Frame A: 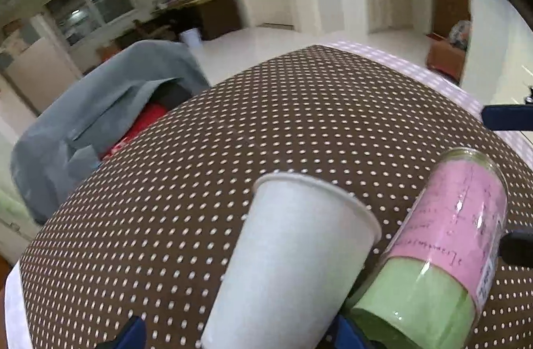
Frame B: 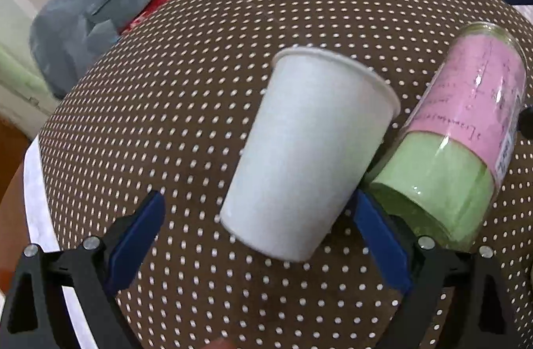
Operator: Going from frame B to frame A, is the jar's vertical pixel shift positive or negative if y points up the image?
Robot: negative
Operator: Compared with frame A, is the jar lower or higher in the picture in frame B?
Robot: higher
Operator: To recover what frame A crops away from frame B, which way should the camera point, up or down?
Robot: down
